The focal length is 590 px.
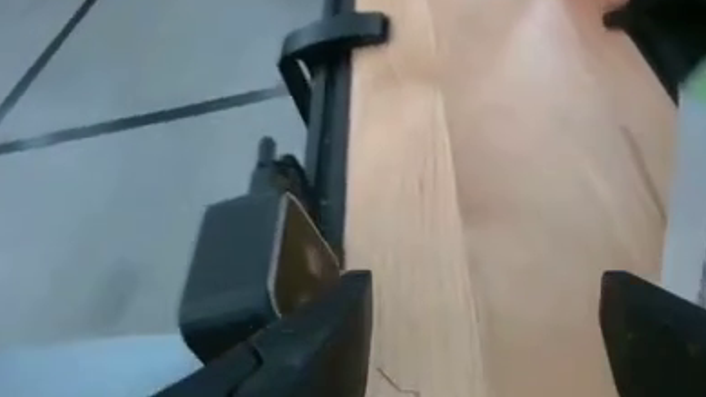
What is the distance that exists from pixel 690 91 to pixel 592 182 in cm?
10.4

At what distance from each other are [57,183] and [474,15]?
5.765 feet

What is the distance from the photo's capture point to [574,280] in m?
0.183

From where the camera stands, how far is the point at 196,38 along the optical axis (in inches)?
86.49

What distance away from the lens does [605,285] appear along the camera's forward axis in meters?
0.101

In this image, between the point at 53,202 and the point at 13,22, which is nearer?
the point at 53,202

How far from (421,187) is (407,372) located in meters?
0.079

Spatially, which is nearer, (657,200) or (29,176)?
(657,200)

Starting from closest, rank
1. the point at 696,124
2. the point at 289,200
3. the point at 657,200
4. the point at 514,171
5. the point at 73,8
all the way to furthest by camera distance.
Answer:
the point at 696,124 → the point at 289,200 → the point at 657,200 → the point at 514,171 → the point at 73,8

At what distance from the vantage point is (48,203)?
1.755 m

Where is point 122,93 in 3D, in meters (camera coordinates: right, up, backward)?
(-0.752, 0.349, -2.054)

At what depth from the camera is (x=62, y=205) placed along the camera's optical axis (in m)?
1.729

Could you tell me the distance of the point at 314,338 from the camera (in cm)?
7.8

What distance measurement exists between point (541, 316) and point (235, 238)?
0.094 m

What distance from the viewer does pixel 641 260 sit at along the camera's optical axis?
180 mm

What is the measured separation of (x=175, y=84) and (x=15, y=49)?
0.945m

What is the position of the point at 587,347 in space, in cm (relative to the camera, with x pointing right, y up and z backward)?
(6.9, -4.4, -16.6)

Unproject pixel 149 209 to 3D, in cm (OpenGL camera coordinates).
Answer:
(-52.2, -2.8, -161.3)

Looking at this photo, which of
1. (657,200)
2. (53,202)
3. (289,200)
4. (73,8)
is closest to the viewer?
(289,200)

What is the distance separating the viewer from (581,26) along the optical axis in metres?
0.279

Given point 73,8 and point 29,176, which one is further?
point 73,8

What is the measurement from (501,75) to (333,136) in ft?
0.273

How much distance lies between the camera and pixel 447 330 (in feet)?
0.603
